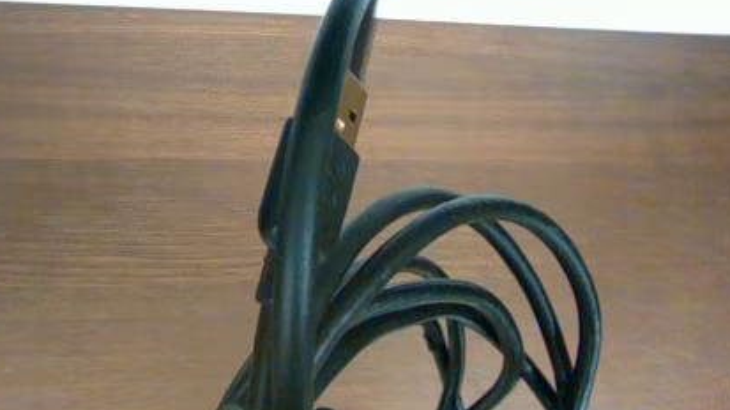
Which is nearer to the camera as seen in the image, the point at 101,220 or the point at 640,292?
the point at 101,220

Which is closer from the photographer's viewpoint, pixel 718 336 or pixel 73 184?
pixel 73 184

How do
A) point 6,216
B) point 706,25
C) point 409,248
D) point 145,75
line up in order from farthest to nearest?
point 706,25
point 145,75
point 6,216
point 409,248

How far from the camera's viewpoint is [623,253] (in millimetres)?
532

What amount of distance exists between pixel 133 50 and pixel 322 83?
453mm

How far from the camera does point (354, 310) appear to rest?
10.7cm

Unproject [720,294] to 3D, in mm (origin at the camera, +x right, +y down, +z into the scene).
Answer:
(309, 80, 543)

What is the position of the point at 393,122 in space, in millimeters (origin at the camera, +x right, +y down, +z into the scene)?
(23, -72, 521)

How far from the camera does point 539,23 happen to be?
0.601 metres

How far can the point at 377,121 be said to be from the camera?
517 mm

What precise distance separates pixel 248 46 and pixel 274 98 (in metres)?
0.056

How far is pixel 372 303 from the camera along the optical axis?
0.362 feet

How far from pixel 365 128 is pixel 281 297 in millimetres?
437

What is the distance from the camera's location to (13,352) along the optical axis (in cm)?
37.3

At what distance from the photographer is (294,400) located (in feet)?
0.264

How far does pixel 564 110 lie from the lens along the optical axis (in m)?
0.573

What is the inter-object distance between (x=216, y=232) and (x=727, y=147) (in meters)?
0.498

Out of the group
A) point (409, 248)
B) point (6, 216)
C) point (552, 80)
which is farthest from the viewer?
point (552, 80)

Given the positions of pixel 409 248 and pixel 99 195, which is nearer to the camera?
pixel 409 248

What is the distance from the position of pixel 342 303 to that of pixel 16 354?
1.220ft

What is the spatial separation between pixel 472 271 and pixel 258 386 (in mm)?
422

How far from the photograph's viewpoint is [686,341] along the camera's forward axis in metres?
0.516

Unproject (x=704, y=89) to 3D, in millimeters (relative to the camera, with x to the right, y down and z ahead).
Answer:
(335, -114, 626)
